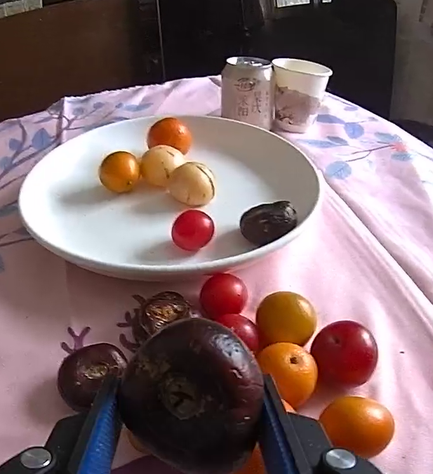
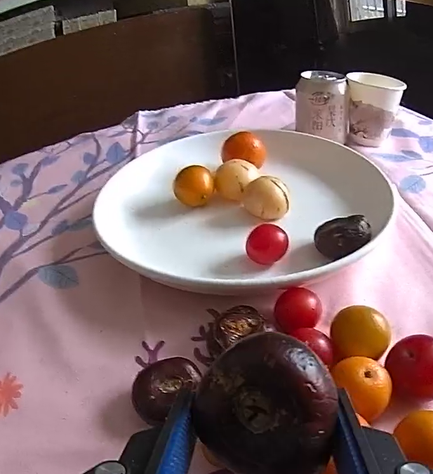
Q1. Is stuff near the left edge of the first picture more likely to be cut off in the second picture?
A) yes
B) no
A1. B) no

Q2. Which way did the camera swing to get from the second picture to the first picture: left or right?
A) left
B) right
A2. B) right

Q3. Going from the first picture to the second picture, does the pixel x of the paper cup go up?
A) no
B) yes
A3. B) yes

